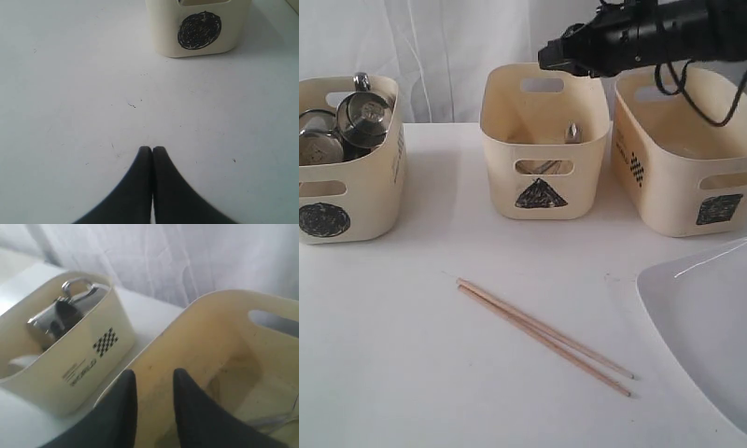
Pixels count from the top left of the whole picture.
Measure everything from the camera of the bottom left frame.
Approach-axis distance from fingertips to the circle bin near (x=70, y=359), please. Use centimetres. 21 centimetres
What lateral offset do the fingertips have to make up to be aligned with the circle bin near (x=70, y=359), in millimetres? 113 millimetres to the left
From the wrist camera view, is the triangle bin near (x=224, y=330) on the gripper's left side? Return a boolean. false
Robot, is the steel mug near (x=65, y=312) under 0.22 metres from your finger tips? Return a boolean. false
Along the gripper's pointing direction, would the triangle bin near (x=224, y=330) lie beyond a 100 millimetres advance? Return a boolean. true
